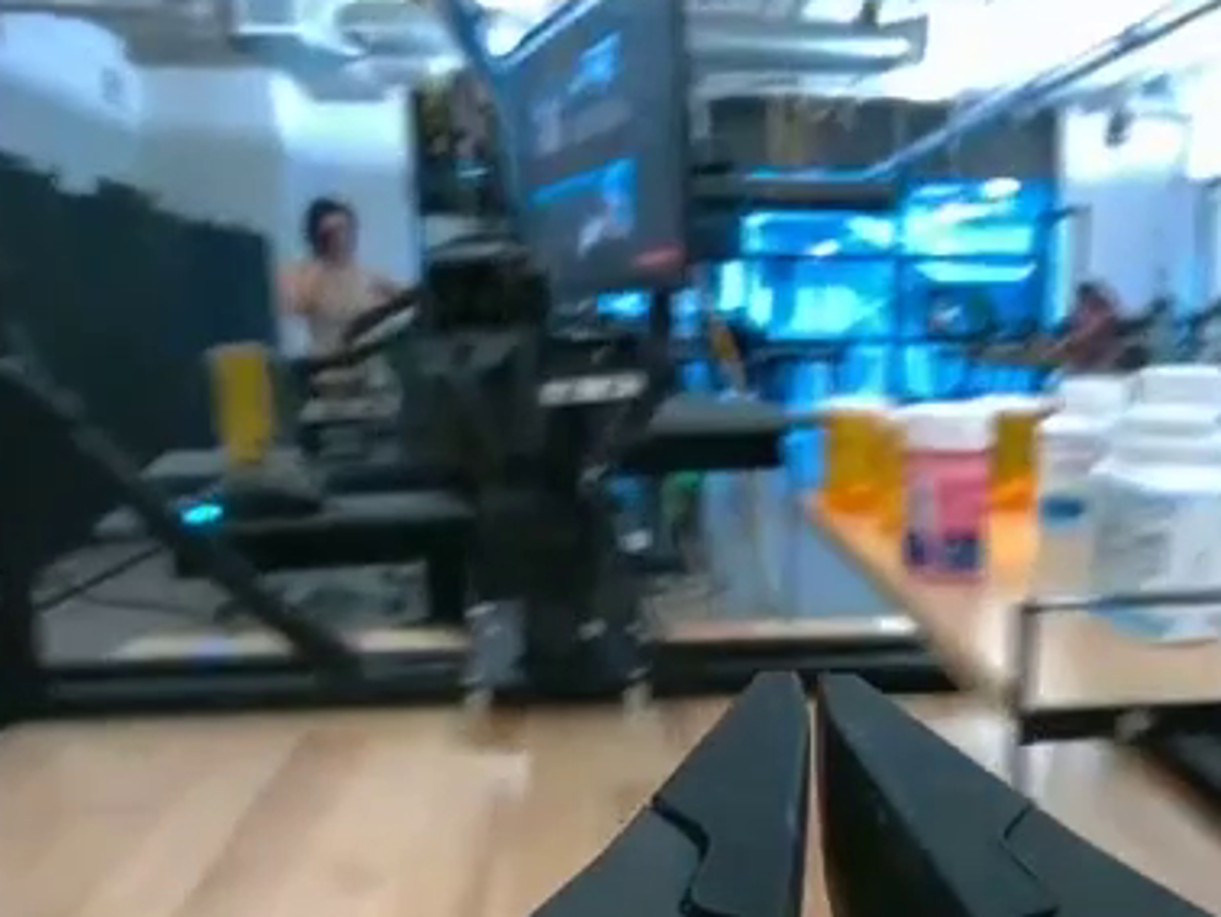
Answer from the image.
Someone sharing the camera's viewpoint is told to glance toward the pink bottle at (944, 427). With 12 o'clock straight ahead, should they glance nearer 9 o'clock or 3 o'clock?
3 o'clock
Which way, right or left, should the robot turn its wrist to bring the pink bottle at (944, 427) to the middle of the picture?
right
